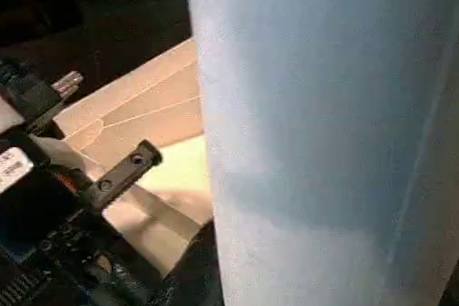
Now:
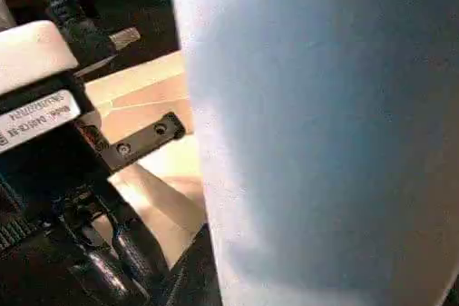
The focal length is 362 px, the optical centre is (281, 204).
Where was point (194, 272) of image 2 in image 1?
on the gripper
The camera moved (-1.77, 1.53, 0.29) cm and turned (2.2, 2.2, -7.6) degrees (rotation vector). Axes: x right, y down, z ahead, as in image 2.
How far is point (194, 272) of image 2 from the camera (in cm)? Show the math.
Match in image 1: it moves with the camera, so can't triangulate
Depth by eye ≈ 7.7 cm
